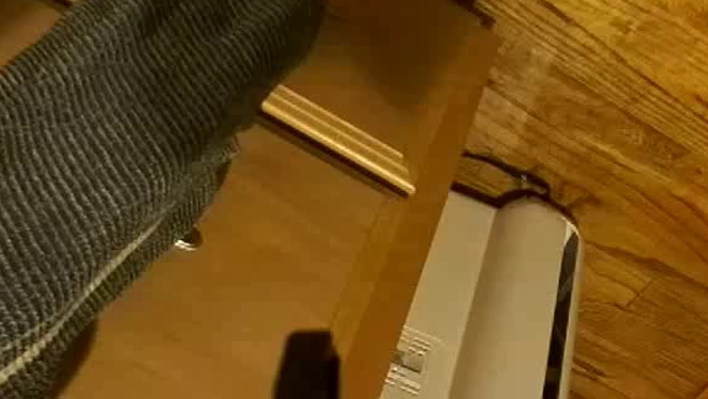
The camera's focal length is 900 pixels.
What distance separates the spot at (504, 274) from the camera? (Unit: cm)
=> 99.6 centimeters
What distance separates the spot at (429, 288) from the camera? (Unit: cm)
=> 95.8 centimeters
What distance separates the spot at (147, 216) from the camera? (Unit: cm)
=> 38.7 centimeters
What distance separates the spot at (196, 330) from the camera? (Unit: cm)
=> 45.9 centimeters
